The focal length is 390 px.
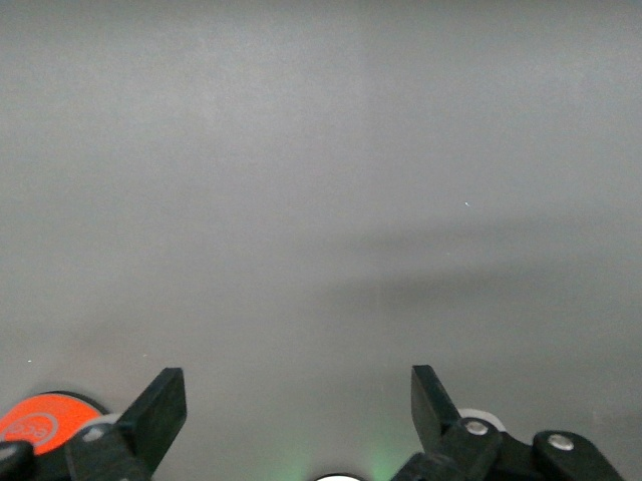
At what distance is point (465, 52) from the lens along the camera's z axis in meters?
0.51

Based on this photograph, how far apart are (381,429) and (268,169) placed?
0.47 meters

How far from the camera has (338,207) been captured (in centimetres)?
56.0

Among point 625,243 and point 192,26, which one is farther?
point 625,243

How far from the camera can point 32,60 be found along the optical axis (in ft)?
1.66

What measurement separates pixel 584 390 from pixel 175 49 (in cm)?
81.3

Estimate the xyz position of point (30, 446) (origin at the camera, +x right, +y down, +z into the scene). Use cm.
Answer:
(-7.8, 5.4, 10.3)

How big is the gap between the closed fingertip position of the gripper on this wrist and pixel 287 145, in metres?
0.42

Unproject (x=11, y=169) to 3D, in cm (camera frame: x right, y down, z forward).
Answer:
(-43.8, -10.5, 54.0)

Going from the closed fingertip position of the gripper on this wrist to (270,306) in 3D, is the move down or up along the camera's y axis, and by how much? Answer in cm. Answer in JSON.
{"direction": "down", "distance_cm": 3.2}

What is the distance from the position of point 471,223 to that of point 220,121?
38.6 centimetres

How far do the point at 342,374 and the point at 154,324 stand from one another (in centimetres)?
30.6

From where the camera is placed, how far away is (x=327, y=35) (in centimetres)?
50.3

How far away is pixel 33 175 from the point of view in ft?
1.78

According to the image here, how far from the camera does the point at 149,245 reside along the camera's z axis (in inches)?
22.42

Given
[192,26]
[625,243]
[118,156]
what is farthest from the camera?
[625,243]

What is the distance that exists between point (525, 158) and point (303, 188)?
1.039 feet

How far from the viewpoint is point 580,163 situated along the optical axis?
0.55 m

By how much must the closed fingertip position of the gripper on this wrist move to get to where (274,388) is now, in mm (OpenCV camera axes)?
(-71, 172, 467)

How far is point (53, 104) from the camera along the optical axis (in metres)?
0.52

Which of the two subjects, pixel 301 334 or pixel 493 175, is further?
pixel 301 334

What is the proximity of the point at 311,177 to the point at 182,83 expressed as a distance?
212 mm

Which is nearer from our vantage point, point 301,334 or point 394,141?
point 394,141

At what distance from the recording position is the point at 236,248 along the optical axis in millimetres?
572

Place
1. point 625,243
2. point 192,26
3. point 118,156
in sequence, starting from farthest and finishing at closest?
point 625,243 > point 118,156 > point 192,26

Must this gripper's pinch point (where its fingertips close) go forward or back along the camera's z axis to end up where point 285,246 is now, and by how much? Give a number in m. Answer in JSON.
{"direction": "forward", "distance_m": 0.409}

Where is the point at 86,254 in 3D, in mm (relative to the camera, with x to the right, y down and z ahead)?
(-351, 14, 571)
